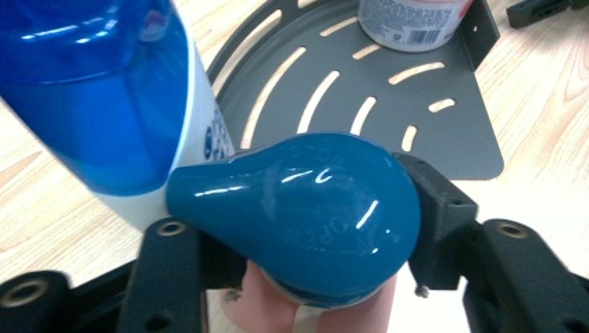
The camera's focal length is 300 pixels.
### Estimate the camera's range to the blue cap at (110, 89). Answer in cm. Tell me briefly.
Roughly 5.6 centimeters.

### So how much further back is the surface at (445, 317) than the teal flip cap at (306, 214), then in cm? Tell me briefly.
I'd say 11.0 centimeters.

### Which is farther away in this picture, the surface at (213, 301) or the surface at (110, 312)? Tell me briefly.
The surface at (213, 301) sits farther back.

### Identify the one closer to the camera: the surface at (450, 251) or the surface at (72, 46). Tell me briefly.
Closer: the surface at (72, 46)

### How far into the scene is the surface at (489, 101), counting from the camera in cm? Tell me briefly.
Depth: 24.9 centimeters.

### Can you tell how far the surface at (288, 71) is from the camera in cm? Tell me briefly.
It's roughly 26.2 centimeters from the lens.

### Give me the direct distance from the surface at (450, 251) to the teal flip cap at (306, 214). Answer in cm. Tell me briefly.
About 4.0 centimeters.

